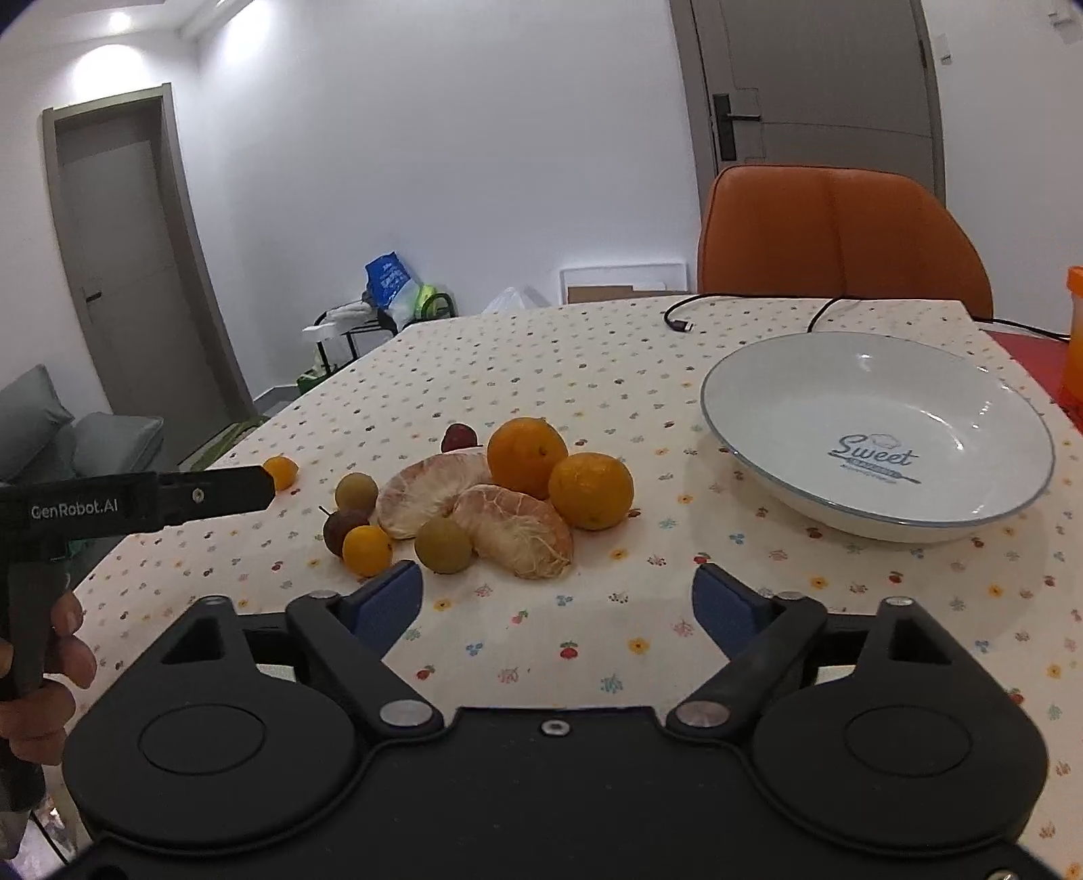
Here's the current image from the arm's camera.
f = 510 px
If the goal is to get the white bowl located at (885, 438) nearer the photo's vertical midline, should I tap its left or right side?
right
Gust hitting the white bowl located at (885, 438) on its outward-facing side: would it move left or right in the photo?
left
